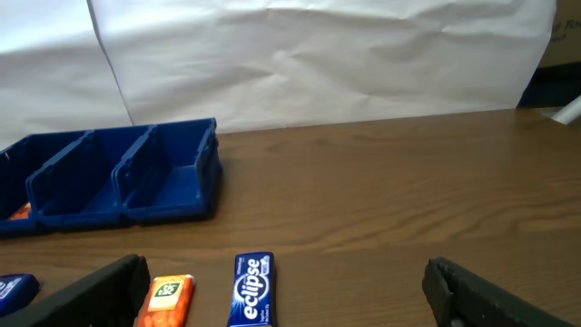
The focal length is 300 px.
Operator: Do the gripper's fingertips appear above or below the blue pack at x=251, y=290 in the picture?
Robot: Above
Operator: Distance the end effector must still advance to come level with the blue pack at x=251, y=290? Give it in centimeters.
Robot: 10.3 cm
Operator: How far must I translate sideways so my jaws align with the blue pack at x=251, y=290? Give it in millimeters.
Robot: Left 34 mm
